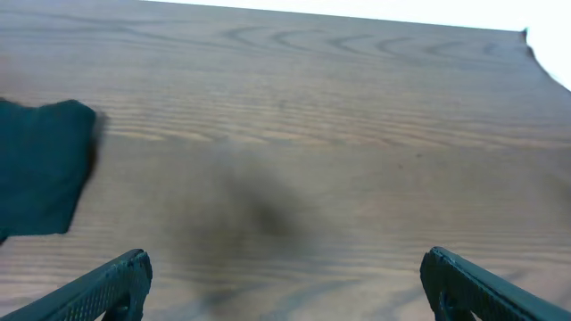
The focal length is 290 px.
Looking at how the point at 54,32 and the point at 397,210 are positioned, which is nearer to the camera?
the point at 397,210

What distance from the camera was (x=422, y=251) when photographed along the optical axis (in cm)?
33.3

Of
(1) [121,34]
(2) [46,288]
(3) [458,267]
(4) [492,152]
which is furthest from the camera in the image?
(1) [121,34]

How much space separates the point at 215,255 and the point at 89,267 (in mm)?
122

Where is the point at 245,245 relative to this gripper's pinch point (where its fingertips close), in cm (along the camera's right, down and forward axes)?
(-4.4, 5.8, 21.9)

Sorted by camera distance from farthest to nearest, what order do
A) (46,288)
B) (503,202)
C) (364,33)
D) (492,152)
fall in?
(364,33) → (492,152) → (503,202) → (46,288)

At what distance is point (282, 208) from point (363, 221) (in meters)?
0.098

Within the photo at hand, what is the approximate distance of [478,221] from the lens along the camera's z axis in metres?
0.364

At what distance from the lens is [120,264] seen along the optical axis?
7.9 centimetres

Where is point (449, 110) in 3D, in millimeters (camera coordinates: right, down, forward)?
(269, -85, 478)

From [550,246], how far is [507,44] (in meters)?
0.474

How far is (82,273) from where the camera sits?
0.281 m

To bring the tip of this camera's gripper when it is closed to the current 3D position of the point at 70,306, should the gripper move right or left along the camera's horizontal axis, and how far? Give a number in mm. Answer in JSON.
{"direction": "left", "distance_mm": 45}

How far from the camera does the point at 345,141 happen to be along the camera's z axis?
415mm

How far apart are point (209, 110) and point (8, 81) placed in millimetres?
287

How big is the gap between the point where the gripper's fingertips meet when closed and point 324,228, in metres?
0.248

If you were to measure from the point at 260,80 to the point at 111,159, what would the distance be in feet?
0.792

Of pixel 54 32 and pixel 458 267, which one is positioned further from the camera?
pixel 54 32

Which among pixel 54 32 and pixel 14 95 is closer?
pixel 14 95

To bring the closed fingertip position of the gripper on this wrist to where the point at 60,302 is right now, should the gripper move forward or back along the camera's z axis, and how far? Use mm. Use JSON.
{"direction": "back", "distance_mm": 36}

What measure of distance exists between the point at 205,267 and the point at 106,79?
328mm

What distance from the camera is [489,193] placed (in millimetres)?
391

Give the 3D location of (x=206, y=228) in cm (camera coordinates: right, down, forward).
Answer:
(-8.9, 7.5, 32.0)

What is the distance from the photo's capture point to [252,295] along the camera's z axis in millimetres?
287

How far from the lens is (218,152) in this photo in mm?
379

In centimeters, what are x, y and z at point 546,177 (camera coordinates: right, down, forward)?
(37.9, 2.5, 41.9)

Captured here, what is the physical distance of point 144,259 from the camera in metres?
0.093
